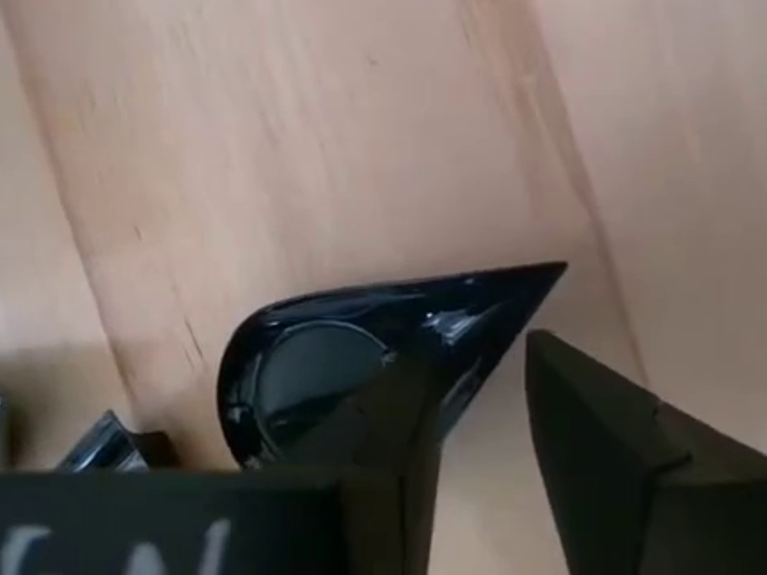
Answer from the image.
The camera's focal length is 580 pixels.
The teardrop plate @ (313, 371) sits 3 centimeters from the gripper's fingertips.
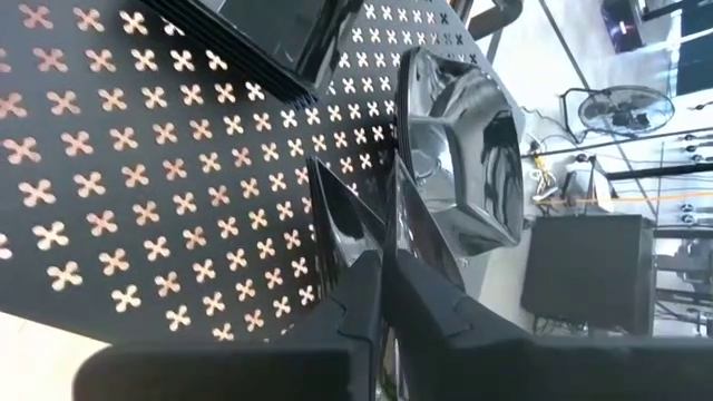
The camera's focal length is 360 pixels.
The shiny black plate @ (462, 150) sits 8 centimeters from the gripper's fingertips.
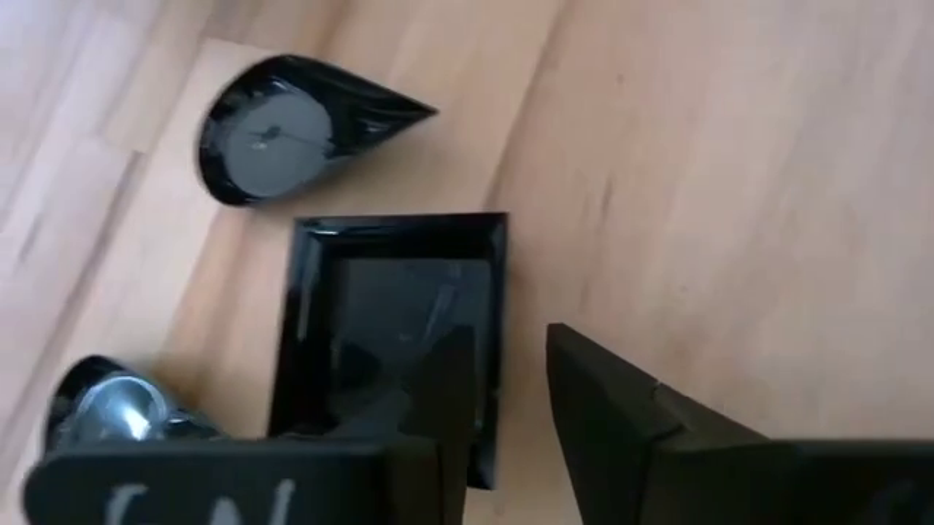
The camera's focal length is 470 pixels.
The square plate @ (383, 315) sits 4 centimeters from the gripper's fingertips.
